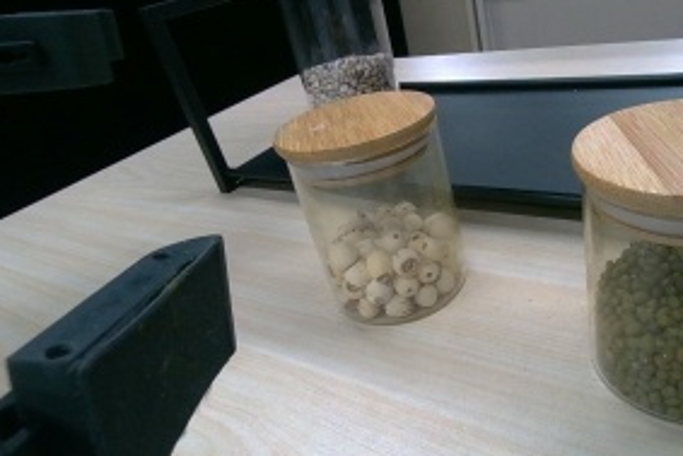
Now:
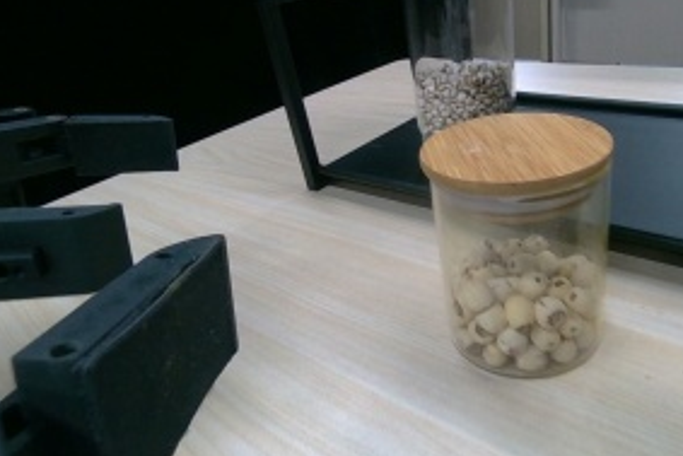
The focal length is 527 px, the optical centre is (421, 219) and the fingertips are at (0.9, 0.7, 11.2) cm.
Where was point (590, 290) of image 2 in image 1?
[441, 238]
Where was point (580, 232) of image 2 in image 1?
[421, 189]
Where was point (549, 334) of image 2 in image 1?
[406, 280]
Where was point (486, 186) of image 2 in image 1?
[319, 154]
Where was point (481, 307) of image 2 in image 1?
[346, 265]
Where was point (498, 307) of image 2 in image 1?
[361, 263]
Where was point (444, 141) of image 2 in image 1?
[297, 124]
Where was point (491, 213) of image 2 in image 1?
[331, 179]
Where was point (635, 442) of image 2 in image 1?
[481, 359]
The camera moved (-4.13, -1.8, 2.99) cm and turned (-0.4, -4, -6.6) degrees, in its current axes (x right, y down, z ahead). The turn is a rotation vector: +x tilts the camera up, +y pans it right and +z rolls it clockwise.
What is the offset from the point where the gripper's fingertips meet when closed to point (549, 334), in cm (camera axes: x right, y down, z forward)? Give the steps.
Same point in image 1: (406, 280)
Lens distortion: small
Without the rotation = (406, 280) rotated by (0.4, 4, 6.6) degrees = (436, 276)
Shift in x = 436 - 549 = -113 px
Pixels from centre = 436 - 421 = 15 px
Depth = (focal length * move right - pixels from centre * move ahead) / shift = (527 * (-4.13) - 15 * 2.99) / (-113) = (-2176.51 - 44.85) / (-113) = -2221.36 / (-113) = 19.7 cm
Right of the camera = (x - centre x) * depth / focal length = (549 - 421) * 19.7 / 527 = 4.8 cm
Down from the camera = (y - centre y) * depth / focal length = (334 - 219) * 19.7 / 527 = 4.3 cm
From the fingertips = (right, down, depth) - fingertips = (4.8, 4.3, 19.7) - (0.9, 0.7, 11.2) = (3.9, 3.6, 8.5) cm
Between the fingers? no
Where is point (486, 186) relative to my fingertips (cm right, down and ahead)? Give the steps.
Same point in image 1: (319, 154)
Lens distortion: small
Without the rotation = (319, 154) rotated by (0.4, 4, 6.6) degrees = (365, 142)
Shift in x = 365 - 486 = -121 px
Pixels from centre = 365 - 421 = -56 px
Depth = (focal length * move right - pixels from centre * move ahead) / shift = (527 * (-4.13) - (-56) * 2.99) / (-121) = (-2176.51 - (-167.44)) / (-121) = -2009.07 / (-121) = 16.6 cm
Right of the camera = (x - centre x) * depth / focal length = (486 - 421) * 16.6 / 527 = 2.0 cm
Down from the camera = (y - centre y) * depth / focal length = (186 - 219) * 16.6 / 527 = -1.0 cm
From the fingertips = (right, down, depth) - fingertips = (2.0, -1.0, 16.6) - (0.9, 0.7, 11.2) = (1.1, -1.7, 5.4) cm
Between the fingers? no
